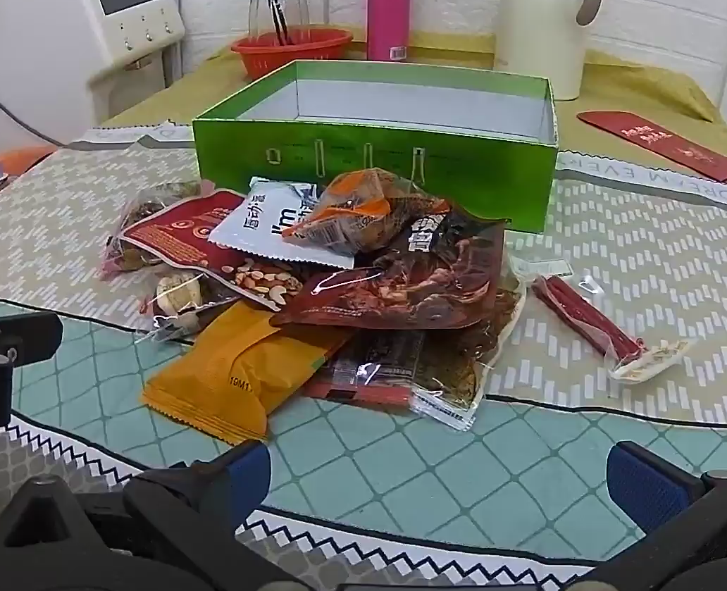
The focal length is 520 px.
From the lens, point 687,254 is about 340 mm away.
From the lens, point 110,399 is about 250 mm away.
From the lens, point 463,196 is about 362 mm away.
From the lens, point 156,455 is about 224 mm away.
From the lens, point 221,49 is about 868 mm away.
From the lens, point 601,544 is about 177 mm away.
